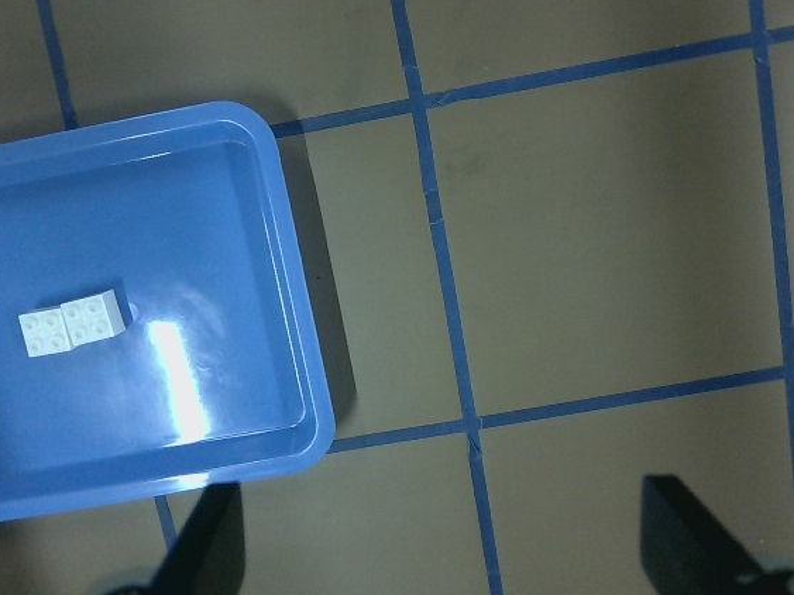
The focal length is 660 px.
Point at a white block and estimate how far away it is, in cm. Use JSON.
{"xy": [93, 319], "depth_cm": 46.8}
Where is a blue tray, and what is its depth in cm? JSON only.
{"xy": [162, 207], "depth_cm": 47.4}
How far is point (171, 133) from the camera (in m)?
0.44
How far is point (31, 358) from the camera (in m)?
0.49
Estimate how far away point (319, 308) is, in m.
0.48
